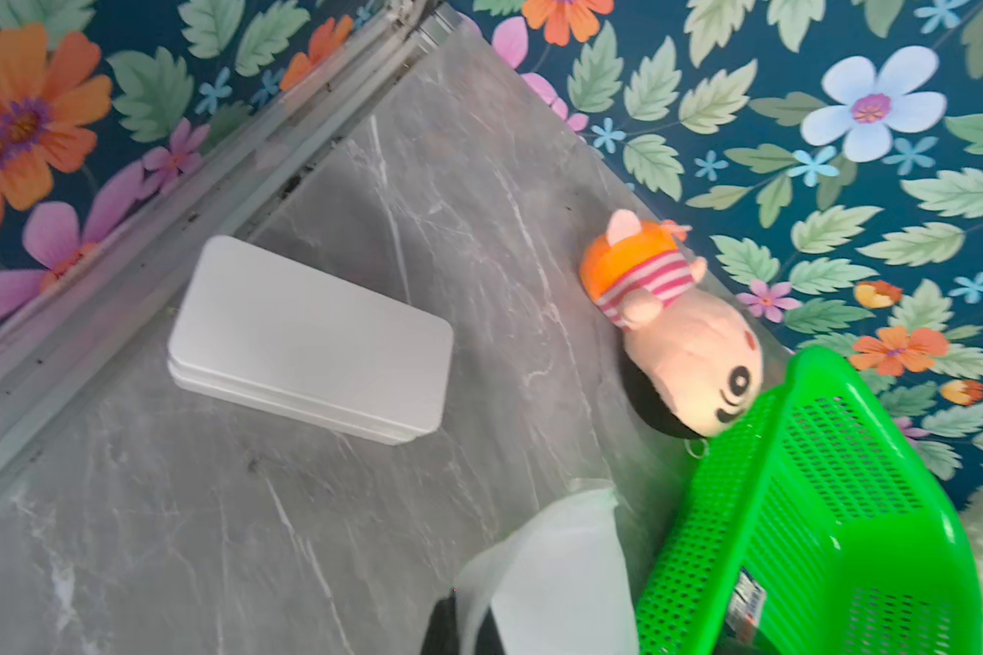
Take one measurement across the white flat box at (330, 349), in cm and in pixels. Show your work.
True span ≈ 13.7 cm
Edge pixels: (181, 305), (446, 385)
Apparent span = √((446 - 181)² + (385 - 305)²) = 277 px
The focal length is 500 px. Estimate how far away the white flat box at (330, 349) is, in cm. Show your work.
Depth = focal length × true span / apparent span = 500 × 13.7 / 277 = 24.7 cm
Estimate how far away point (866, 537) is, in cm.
47.9
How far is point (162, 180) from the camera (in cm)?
31.7
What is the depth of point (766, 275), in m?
0.542
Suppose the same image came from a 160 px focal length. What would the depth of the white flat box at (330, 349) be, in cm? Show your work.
Depth = focal length × true span / apparent span = 160 × 13.7 / 277 = 7.9 cm
